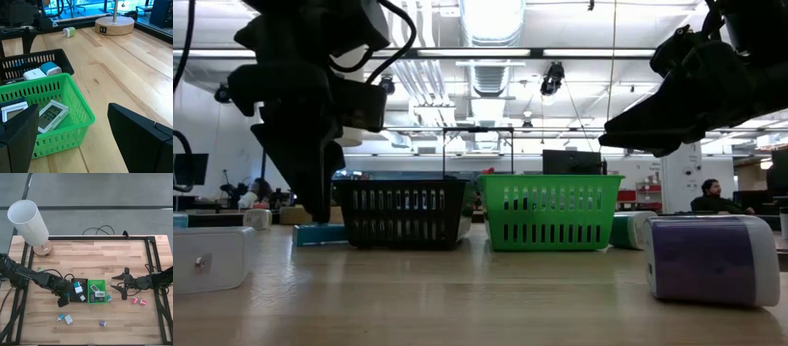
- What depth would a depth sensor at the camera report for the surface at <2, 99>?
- Around 23.2 cm
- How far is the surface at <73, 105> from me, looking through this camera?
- Around 23.4 cm
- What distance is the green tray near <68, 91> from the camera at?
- Around 25.0 cm
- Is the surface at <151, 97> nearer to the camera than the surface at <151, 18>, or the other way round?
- The surface at <151, 97>
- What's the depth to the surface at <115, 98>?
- Around 29.6 cm
